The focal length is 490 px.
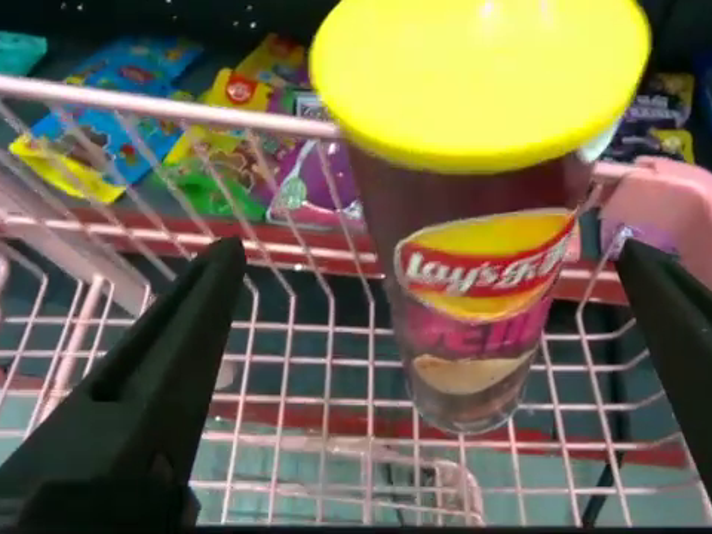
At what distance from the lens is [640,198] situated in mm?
184

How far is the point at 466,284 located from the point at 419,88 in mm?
50

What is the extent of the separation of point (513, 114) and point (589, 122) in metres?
0.01

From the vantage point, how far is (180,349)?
9.3 centimetres

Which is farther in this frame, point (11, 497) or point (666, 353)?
point (666, 353)

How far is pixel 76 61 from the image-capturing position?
57.4 cm

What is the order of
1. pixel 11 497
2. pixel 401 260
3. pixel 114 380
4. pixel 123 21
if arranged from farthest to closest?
pixel 123 21 → pixel 401 260 → pixel 114 380 → pixel 11 497

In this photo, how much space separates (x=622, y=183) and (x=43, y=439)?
0.19 m

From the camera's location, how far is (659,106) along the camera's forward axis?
1.596 ft

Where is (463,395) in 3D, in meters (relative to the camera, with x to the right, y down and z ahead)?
(0.041, 0.049, 0.179)

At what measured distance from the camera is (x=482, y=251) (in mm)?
107

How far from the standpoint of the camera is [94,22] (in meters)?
0.58

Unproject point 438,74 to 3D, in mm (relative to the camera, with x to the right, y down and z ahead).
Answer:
(15, -36, 89)

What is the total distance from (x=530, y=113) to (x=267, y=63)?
1.630 ft

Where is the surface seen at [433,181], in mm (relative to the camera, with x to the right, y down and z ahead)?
(15, -16, 91)

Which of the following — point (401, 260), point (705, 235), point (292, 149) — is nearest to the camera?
point (401, 260)

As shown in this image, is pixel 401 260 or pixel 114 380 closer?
pixel 114 380

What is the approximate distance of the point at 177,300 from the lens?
0.10 meters

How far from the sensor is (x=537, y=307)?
137 mm

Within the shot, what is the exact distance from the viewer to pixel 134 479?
0.07m

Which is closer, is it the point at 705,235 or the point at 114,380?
the point at 114,380

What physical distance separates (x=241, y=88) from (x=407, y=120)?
0.46 meters

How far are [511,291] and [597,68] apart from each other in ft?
0.19
